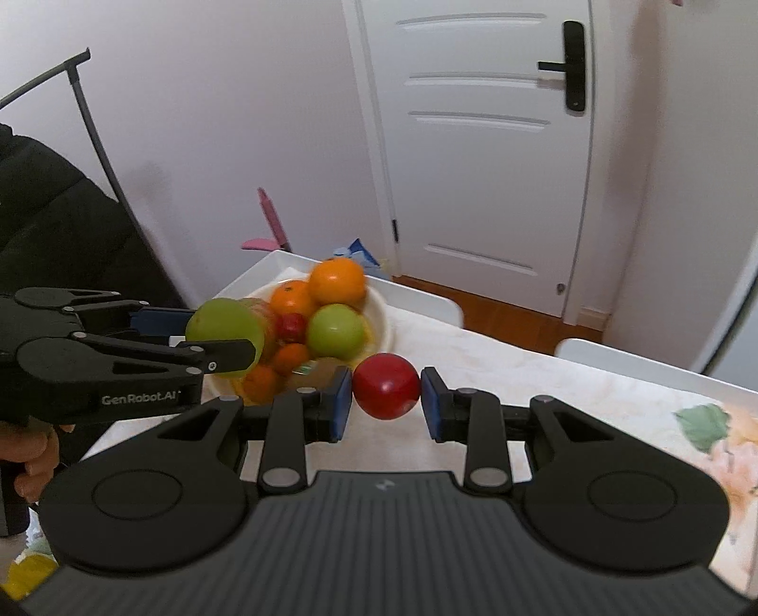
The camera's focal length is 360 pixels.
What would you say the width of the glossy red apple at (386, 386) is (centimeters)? 2.7
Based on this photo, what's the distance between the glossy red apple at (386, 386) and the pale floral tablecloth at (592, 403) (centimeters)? 23.6
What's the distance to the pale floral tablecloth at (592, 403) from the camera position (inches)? 10.4
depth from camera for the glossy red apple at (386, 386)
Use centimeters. 13.5
